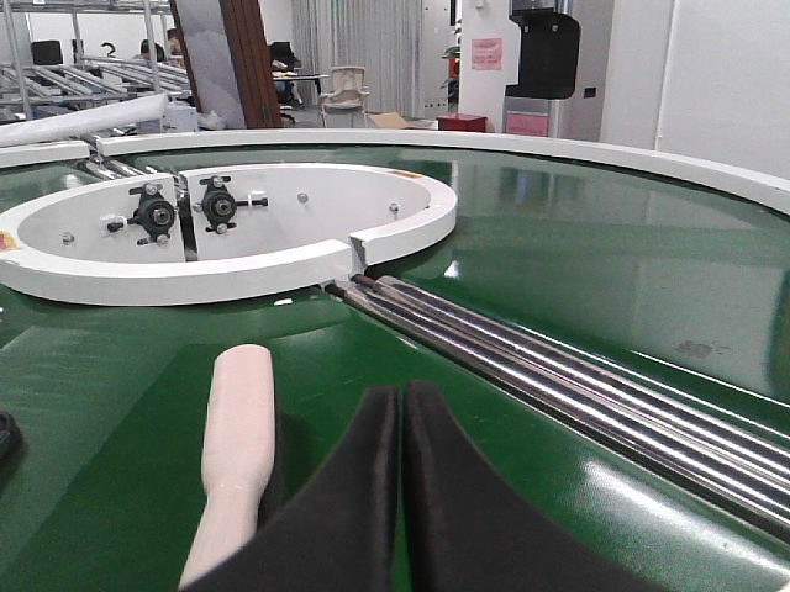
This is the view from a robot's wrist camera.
- How much reach is still needed along the approach axis to get level with the broom, in inches?
- ~7.2 inches
- Checking alignment with the broom: does the arm go left or right?
- left
